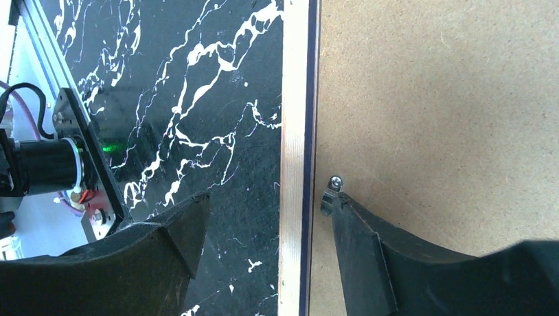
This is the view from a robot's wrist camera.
<question>Can you tell me whether the spot at pixel column 151, row 31 or the spot at pixel column 397, row 38 is closer to the camera?</question>
<answer>the spot at pixel column 397, row 38</answer>
<question>What's the straight distance from the spot at pixel column 406, row 161 over to the spot at pixel column 200, row 220?</question>
<answer>9.6 centimeters</answer>
<question>Is the camera closer to the spot at pixel column 286, row 229 than to the spot at pixel column 406, row 161? Answer yes or no.</question>
<answer>no</answer>
<question>At what distance from the camera does the spot at pixel column 365, row 161 appear?</question>
<answer>14.3 centimeters</answer>
<question>Estimate the distance between the camera and the spot at pixel column 200, row 220.</question>
<answer>13.4 centimeters</answer>
<question>Looking at this photo, what's the depth of the spot at pixel column 151, row 237?</question>
<answer>8.6 centimeters</answer>
